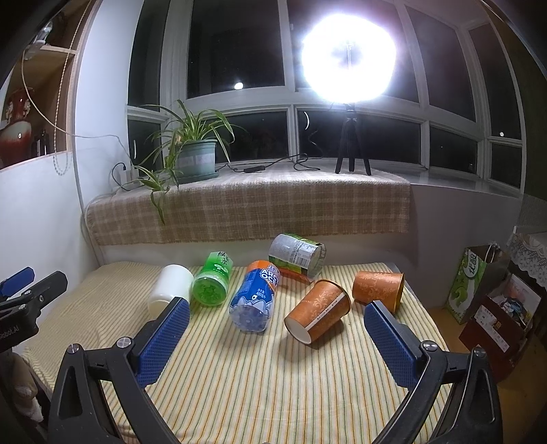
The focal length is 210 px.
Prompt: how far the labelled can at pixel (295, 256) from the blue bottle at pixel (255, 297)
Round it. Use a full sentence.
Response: The distance from the labelled can at pixel (295, 256) to the blue bottle at pixel (255, 297) is 14 centimeters.

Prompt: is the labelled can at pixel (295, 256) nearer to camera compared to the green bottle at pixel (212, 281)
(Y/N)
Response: N.

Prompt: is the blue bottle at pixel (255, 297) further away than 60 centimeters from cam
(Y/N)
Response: N.

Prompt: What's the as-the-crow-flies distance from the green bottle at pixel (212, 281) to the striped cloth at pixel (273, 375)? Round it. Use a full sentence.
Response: In the real scene, the green bottle at pixel (212, 281) and the striped cloth at pixel (273, 375) are separated by 19 centimeters, point to point.

